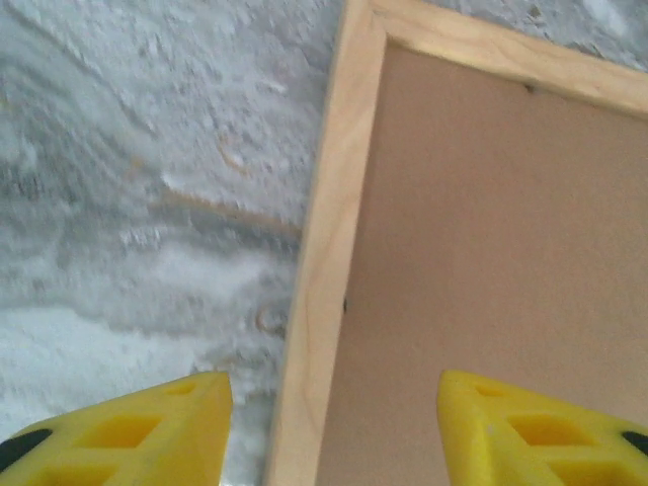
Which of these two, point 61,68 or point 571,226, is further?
point 571,226

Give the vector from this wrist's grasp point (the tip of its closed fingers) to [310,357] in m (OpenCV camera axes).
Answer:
(-0.008, 0.004, 0.043)

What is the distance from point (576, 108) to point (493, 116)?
0.129 feet

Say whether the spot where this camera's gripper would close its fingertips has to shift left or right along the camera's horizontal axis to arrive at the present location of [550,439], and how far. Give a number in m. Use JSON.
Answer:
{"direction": "right", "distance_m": 0.039}

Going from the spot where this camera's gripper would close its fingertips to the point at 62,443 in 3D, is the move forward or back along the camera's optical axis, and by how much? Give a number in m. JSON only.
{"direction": "back", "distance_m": 0.033}

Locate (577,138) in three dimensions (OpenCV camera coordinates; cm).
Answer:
(10.3, -4.4, 16.3)

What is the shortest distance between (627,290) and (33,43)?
240 millimetres

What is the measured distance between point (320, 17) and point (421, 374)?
0.446 feet

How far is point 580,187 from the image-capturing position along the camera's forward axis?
0.16m

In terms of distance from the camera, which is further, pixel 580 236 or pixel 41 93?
pixel 580 236

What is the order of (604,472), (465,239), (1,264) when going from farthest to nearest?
(465,239) → (1,264) → (604,472)

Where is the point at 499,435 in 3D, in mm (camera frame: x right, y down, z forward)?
(27, 30, 62)

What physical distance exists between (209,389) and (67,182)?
0.09 metres

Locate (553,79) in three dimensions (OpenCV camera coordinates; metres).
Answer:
(0.090, -0.066, 0.157)

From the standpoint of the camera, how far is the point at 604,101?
164mm

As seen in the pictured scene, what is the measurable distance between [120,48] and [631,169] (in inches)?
8.08

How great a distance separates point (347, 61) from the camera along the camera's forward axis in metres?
0.14

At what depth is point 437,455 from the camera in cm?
14.9

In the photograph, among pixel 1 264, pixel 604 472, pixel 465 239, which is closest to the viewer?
pixel 604 472

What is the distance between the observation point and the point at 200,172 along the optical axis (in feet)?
0.44

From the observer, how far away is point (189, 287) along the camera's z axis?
132mm

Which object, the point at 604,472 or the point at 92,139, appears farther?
the point at 92,139

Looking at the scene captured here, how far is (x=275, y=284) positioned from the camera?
0.455 feet

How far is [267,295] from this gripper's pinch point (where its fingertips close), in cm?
5.3

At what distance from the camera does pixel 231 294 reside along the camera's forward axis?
5.33 inches

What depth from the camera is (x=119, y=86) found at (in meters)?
0.13

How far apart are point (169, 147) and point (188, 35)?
3.8 cm
